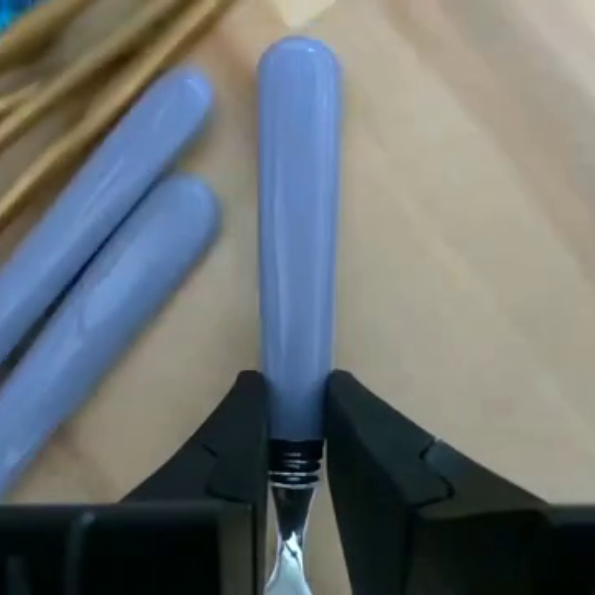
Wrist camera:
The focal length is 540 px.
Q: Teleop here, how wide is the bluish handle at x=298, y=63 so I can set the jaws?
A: Roughly 1.4 cm.
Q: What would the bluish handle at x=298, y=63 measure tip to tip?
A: Best guess, 7.7 cm.
